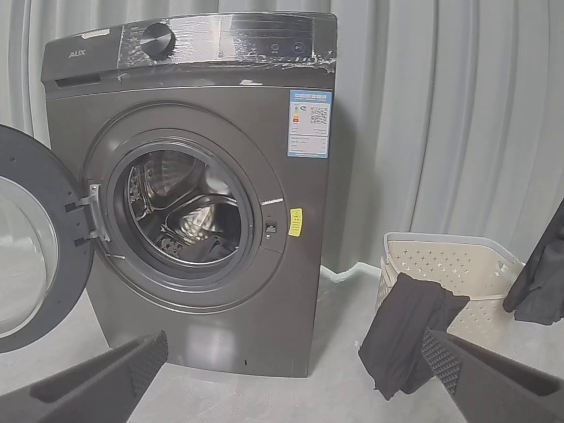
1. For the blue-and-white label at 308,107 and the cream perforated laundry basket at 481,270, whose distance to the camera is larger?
The cream perforated laundry basket
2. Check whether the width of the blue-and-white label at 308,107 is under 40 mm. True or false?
False
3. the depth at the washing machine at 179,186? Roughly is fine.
0.82 m
